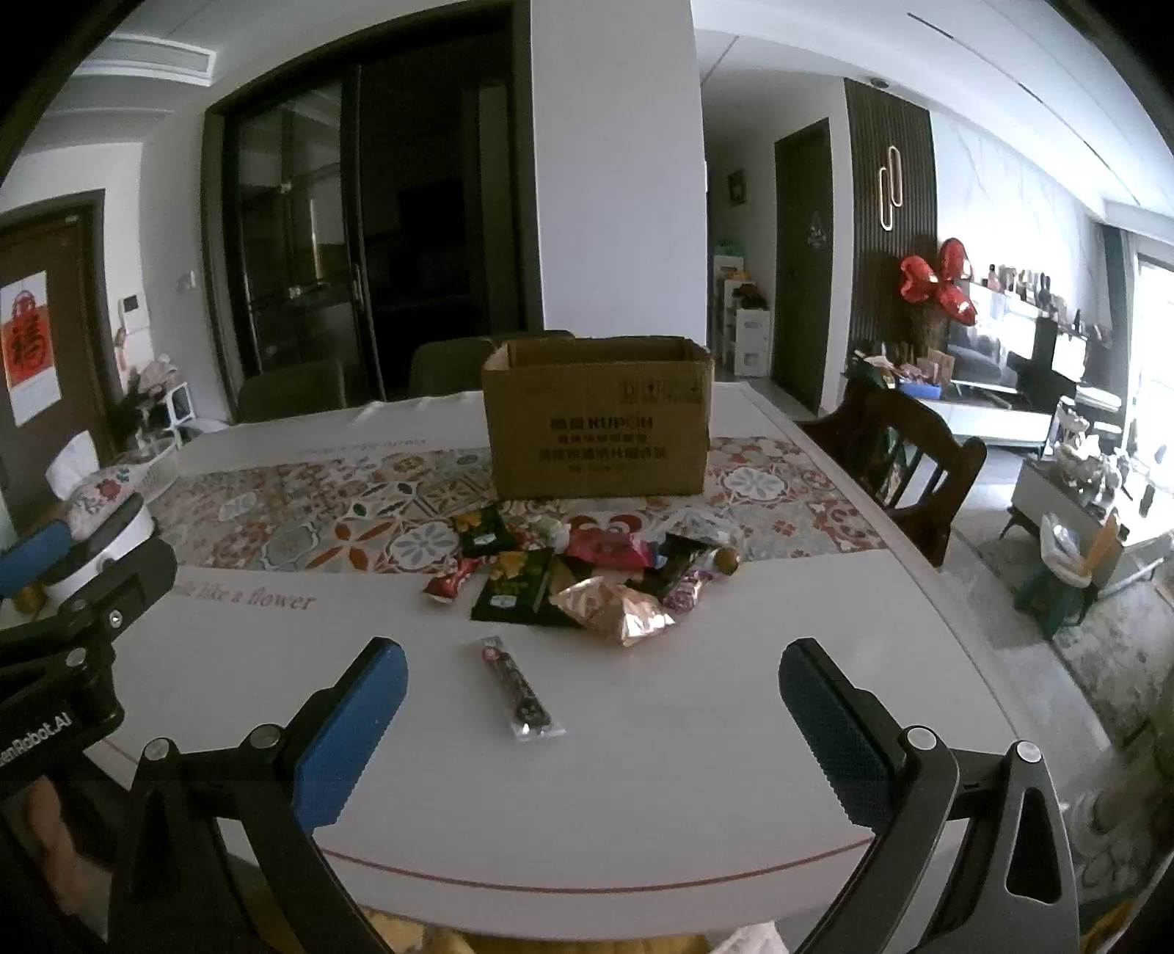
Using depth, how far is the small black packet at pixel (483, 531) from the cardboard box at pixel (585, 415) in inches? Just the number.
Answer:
6.0
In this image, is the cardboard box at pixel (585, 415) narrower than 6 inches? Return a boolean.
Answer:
false
